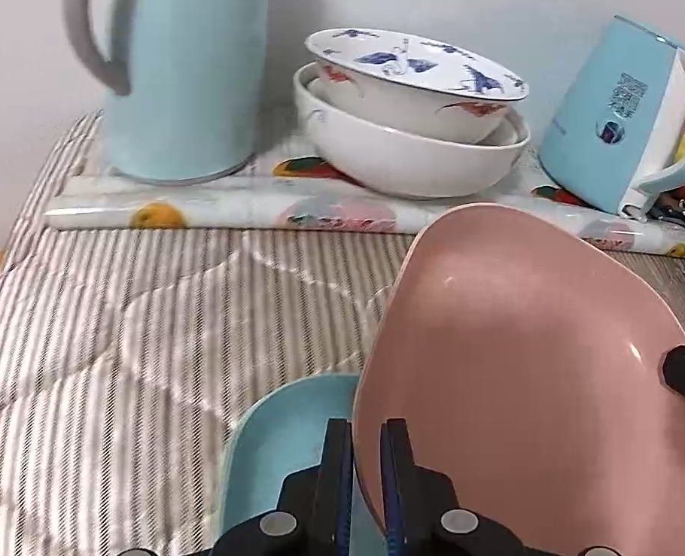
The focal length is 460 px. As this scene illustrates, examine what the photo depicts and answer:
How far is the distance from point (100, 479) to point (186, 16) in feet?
0.889

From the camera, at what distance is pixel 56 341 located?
0.768ft

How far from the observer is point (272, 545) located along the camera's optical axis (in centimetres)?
6.8

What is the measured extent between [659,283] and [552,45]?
11.12 inches

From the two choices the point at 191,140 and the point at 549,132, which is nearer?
the point at 191,140

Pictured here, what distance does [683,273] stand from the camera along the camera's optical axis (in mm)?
408

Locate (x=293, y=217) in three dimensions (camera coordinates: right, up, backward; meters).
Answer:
(-0.033, 0.041, -0.310)

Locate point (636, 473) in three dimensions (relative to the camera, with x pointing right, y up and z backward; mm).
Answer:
(120, -78, -149)

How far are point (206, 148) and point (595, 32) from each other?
440mm

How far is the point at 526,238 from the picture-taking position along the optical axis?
0.170 meters

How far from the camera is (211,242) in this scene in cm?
30.5

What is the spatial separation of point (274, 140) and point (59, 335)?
0.250 meters

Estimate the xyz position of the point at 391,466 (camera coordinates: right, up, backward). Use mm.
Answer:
(10, -39, -91)

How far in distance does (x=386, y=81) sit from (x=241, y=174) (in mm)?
143

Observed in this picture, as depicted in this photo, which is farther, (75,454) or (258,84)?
(258,84)

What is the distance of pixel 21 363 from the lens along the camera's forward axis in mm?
219

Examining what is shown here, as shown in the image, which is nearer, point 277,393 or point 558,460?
point 558,460

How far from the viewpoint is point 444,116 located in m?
0.291

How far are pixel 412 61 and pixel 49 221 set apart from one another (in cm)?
34.3

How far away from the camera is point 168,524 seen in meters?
0.183

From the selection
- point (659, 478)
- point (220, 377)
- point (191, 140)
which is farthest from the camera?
point (191, 140)

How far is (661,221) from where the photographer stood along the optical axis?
420 mm

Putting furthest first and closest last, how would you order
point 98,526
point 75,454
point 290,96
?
1. point 290,96
2. point 75,454
3. point 98,526
